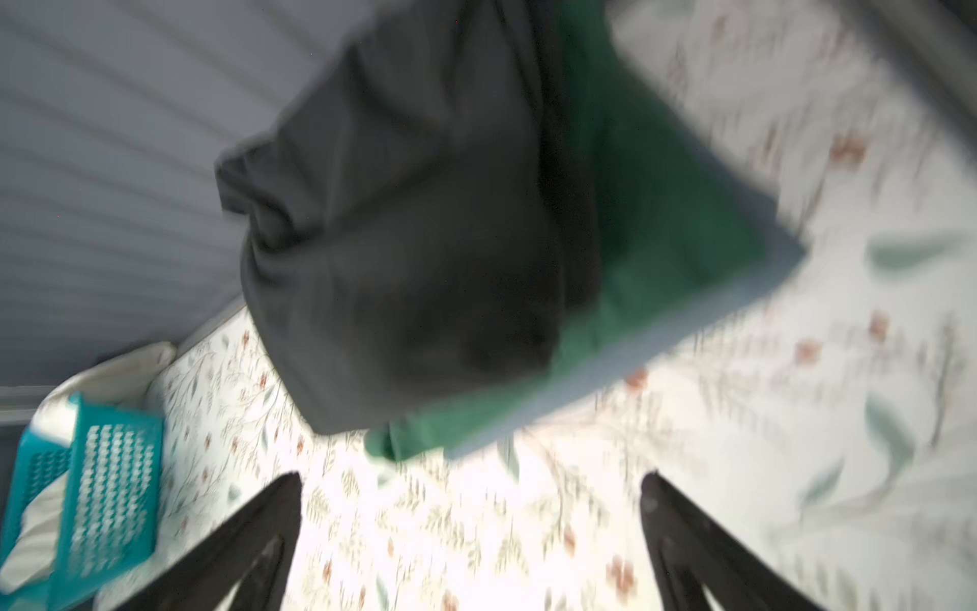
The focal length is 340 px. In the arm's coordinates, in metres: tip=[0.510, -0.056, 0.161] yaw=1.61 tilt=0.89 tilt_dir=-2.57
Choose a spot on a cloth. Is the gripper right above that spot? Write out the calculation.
Cloth: at (680, 240)
Going straight down, the gripper lands at: (591, 439)
Gap right in the image: about 0.061 m
Gap up in the image: about 0.080 m
Image right, in the arm's axes = (cos(yaw), sin(yaw)) = (cos(1.61), sin(1.61)) = (-0.039, 0.999)
Image up, in the arm's axes = (-sin(yaw), cos(yaw)) = (-0.999, -0.039)
Move = gap right * image right + gap up * image up = 0.061 * (-0.039, 0.999) + 0.080 * (-0.999, -0.039) = (-0.082, 0.058) m
Target = tip + move = (0.510, -0.056) + (-0.082, 0.058) = (0.428, 0.002) m
Distance to move = sqrt((-0.082)^2 + 0.058^2) = 0.100 m
Lined up (within 0.02 m)? 0.100 >= 0.02, so no
